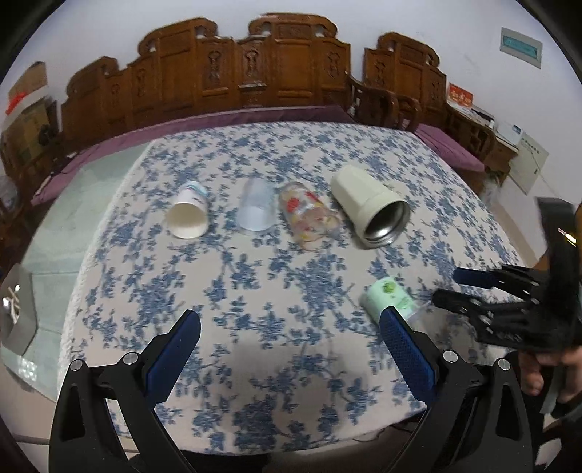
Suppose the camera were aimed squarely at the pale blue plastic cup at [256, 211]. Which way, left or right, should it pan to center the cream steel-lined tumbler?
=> Right.
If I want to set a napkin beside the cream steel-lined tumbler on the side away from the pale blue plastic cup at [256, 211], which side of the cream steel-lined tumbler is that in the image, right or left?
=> Right.
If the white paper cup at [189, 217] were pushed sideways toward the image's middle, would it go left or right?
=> Right.
